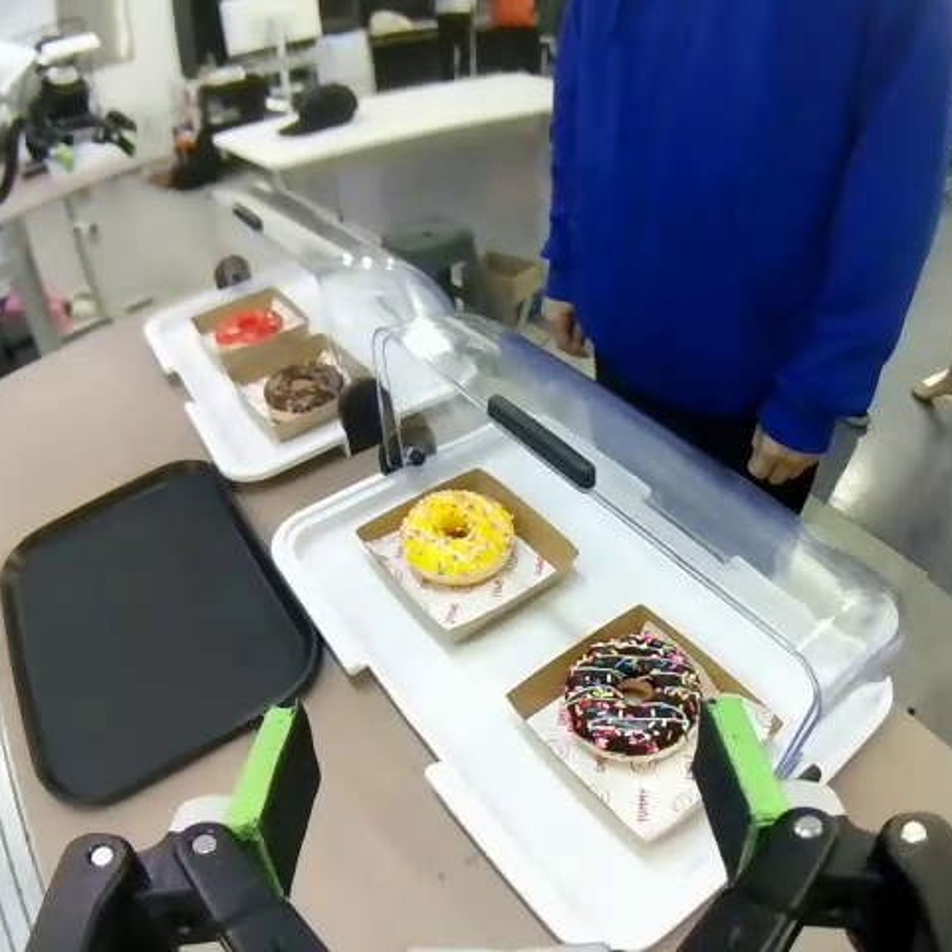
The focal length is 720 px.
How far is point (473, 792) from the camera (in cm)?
42.7
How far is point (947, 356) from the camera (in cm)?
228.2
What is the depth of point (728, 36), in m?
0.492
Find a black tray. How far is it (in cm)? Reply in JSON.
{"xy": [159, 633], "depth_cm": 54.2}
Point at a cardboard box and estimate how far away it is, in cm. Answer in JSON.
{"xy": [455, 609], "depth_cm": 55.6}
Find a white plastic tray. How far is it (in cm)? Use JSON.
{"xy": [609, 887], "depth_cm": 39.7}
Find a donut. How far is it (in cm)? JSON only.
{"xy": [459, 534], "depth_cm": 60.3}
